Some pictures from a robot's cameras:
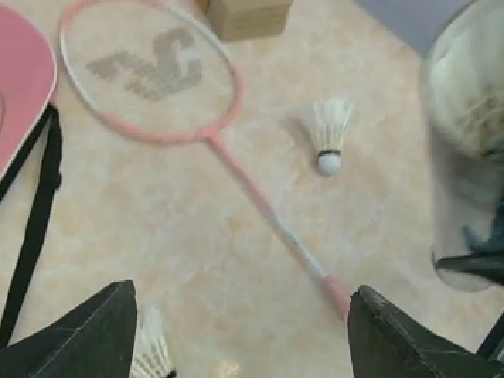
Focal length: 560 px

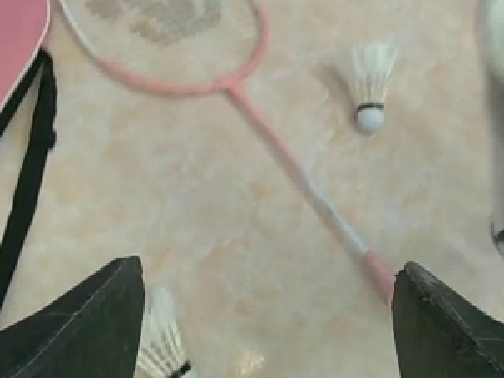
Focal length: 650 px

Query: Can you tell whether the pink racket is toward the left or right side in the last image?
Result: left
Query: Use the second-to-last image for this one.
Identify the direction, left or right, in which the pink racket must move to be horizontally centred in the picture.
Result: right
